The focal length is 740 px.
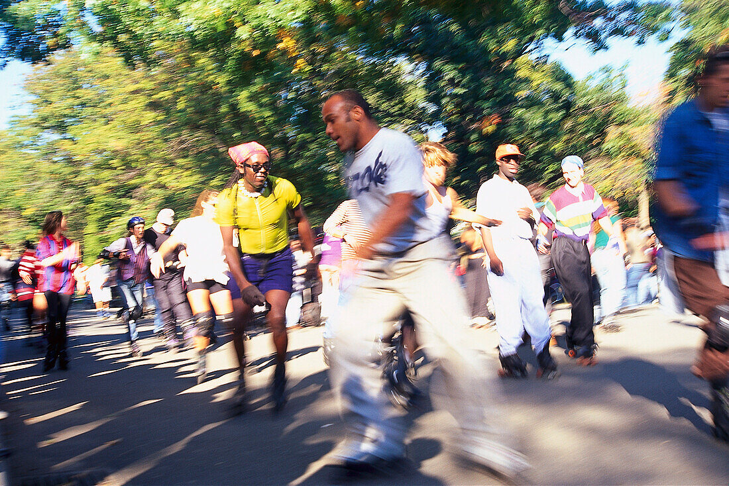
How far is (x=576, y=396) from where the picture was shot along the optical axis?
530 centimetres

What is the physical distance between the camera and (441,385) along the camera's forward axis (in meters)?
6.13

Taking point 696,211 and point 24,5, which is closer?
point 696,211

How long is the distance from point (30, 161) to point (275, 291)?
3548 centimetres

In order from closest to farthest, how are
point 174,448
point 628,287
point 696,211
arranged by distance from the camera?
1. point 696,211
2. point 174,448
3. point 628,287

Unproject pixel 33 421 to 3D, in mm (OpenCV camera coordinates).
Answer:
(-2560, 1381, 5688)

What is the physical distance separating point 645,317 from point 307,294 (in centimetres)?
662

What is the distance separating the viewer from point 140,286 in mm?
11359

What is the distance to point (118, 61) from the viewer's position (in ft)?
75.5

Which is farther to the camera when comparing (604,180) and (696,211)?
(604,180)

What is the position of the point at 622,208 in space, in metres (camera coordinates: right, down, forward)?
(11.52, -1.55, 32.81)

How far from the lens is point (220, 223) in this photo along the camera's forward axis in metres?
5.37

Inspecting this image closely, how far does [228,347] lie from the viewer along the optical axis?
10492 mm

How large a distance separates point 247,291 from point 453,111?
15463mm

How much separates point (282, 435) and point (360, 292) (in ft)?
4.77

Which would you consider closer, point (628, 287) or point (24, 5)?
point (24, 5)

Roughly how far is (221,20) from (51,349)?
732 centimetres

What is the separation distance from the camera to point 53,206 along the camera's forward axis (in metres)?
33.1

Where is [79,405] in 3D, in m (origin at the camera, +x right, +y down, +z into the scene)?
(-2.43, 1.39, 6.29)

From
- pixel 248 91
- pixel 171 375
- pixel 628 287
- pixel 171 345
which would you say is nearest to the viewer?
pixel 171 375

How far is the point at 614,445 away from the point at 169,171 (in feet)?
56.1

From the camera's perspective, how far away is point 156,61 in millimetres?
16656

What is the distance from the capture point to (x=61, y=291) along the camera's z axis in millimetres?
8633
